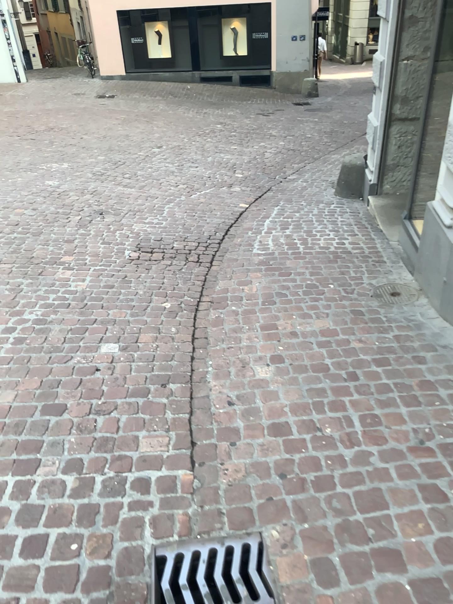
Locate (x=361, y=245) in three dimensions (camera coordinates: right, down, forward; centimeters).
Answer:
(107, -39, 395)

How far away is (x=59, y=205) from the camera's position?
4.99 m

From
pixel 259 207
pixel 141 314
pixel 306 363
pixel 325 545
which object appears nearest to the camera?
pixel 325 545

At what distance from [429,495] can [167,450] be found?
996 mm

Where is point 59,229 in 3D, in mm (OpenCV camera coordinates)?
(-1466, -586, 4410)

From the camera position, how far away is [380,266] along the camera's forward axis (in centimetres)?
355

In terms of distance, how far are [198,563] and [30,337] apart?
5.53 feet

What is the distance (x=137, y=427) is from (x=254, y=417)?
513 millimetres

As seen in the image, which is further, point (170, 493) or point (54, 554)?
point (170, 493)

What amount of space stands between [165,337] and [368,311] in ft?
3.92

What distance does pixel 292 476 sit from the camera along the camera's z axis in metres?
1.88

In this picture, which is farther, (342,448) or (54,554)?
(342,448)

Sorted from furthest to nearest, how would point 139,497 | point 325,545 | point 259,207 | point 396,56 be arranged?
point 259,207
point 396,56
point 139,497
point 325,545

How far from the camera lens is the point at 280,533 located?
5.53 ft

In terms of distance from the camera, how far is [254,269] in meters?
3.63

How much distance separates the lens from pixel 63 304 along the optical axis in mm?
3162

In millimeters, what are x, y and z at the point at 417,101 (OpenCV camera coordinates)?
(1372, -1385, 3576)

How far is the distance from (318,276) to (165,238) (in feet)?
4.75

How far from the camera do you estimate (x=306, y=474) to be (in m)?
1.89

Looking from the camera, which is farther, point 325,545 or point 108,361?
point 108,361

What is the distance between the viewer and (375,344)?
8.59ft

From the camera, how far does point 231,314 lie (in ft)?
9.96

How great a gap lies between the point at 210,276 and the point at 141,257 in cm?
64
